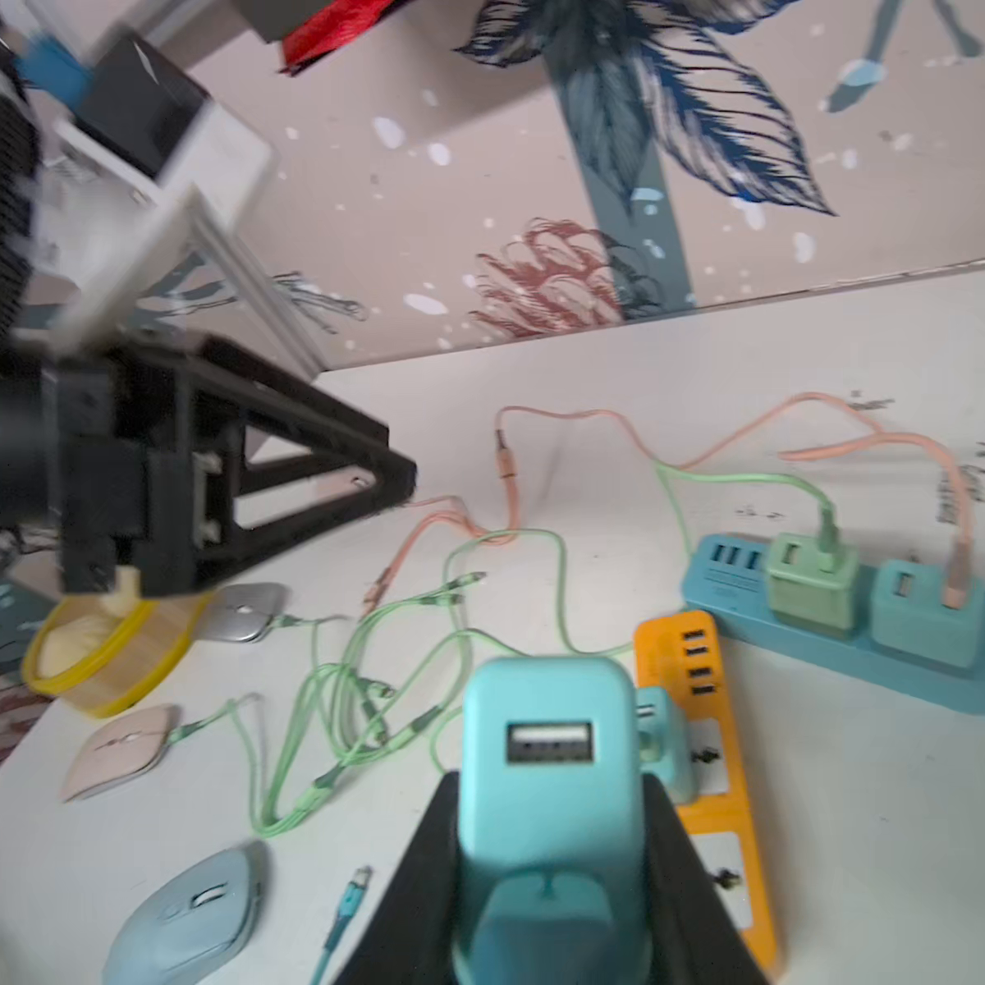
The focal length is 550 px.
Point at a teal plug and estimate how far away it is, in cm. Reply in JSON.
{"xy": [918, 627], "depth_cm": 24.2}
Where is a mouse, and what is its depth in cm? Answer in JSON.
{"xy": [119, 753], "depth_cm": 47.5}
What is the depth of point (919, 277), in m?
0.498
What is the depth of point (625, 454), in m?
0.485
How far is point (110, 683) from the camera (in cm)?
52.6
